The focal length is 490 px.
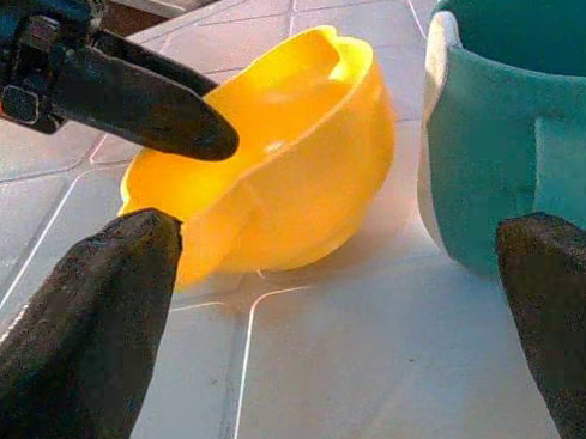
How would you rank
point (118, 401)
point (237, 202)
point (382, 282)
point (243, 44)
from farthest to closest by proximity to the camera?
point (243, 44) > point (382, 282) > point (237, 202) > point (118, 401)

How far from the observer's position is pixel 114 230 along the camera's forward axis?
0.083 metres

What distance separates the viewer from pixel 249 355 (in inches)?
7.04

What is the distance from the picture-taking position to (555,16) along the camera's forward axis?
176 millimetres

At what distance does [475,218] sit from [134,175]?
0.125m

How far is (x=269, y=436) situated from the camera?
0.509ft

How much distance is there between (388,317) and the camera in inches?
7.21

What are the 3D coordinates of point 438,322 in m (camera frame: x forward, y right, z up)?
(0.178, 0.054, -0.038)

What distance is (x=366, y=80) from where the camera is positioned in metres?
0.155

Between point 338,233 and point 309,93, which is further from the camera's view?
point 309,93

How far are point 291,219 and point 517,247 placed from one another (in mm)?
79

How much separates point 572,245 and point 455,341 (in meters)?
0.104

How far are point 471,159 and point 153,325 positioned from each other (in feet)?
0.354

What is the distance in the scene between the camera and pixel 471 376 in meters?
0.160

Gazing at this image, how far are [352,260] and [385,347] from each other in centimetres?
4.5

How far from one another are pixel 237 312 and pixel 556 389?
134 mm

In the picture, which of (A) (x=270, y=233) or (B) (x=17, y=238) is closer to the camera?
(A) (x=270, y=233)

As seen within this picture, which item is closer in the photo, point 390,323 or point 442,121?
point 442,121

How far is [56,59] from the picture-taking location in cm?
17.3

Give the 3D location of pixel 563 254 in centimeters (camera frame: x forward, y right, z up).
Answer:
(7.4, 4.3, -0.5)

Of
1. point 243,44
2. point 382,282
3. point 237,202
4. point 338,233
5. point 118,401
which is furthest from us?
point 243,44

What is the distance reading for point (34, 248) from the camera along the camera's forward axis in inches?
9.46

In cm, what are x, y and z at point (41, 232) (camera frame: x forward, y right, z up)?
(25.0, -12.7, -0.7)
